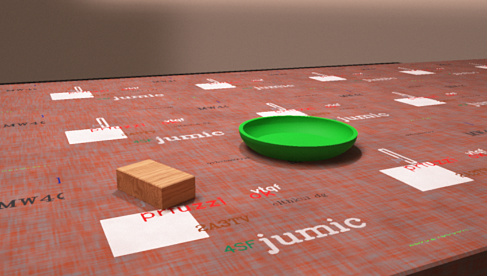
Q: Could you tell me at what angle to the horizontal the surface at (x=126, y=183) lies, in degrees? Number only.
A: 90
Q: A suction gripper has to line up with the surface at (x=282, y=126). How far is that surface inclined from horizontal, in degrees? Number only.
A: 50
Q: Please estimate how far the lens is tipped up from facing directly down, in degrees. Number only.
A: 74
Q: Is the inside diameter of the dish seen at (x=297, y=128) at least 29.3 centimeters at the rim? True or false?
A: false
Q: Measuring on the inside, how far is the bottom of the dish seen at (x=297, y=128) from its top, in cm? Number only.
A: 2.0
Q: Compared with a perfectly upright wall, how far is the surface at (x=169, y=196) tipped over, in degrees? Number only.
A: 0
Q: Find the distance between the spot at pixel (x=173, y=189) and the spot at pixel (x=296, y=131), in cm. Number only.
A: 26.9
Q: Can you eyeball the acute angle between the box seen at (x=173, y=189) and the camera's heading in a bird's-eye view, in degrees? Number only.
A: 48
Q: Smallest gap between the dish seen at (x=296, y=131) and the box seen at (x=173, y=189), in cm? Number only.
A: 12.0
